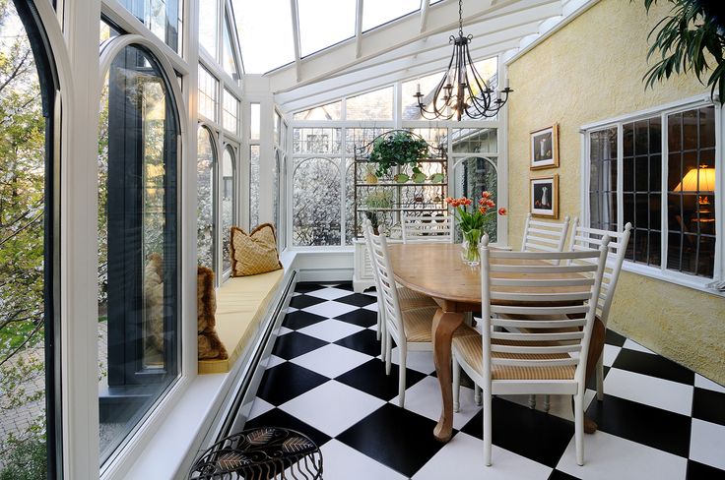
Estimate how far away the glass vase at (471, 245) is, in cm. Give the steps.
Edge pixels: (473, 228), (471, 266)
Actual span: about 25.4 cm
Span in pixels = sqrt((473 - 471)^2 + (266 - 228)^2) = 38 px
Focal length: about 390 px
Distance = focal length * actual span / span in pixels = 390 * 25.4 / 38 = 260.7 cm
